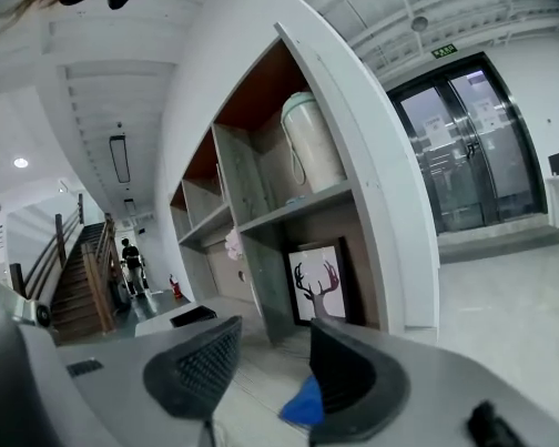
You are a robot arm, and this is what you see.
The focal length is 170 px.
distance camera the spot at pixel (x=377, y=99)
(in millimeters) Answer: 237 mm
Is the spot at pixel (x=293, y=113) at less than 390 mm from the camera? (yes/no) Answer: Yes
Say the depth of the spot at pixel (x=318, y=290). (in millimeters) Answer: 352 mm
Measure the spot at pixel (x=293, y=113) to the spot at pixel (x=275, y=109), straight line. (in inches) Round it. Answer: 6 in
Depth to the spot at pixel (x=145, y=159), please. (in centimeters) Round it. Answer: 236 cm
